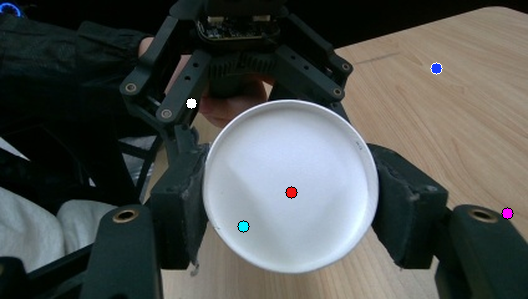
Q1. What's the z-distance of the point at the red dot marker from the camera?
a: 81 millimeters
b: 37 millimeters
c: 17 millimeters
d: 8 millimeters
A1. a

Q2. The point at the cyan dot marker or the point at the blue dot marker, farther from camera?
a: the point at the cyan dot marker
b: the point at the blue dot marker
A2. b

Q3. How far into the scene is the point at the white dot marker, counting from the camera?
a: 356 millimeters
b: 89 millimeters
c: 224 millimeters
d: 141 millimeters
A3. d

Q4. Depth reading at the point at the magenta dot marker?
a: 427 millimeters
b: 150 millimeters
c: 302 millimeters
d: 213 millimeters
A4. d

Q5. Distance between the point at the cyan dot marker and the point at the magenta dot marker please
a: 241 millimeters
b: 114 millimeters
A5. a

